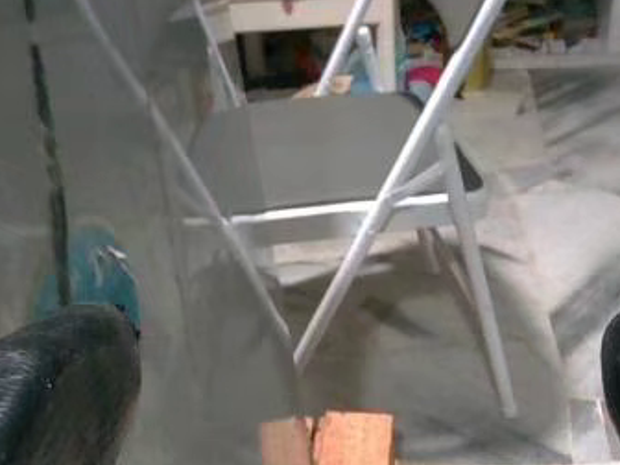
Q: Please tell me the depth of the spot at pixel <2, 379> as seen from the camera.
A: It's roughly 72 mm from the lens.
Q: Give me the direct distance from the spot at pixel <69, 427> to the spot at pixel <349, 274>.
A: roughly 824 mm
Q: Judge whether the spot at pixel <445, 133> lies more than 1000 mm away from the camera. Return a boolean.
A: False
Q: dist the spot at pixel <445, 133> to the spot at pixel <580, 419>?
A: About 502 mm.
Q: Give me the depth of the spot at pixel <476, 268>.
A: Roughly 926 mm.
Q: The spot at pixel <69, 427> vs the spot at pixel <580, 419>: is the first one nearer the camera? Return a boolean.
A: True
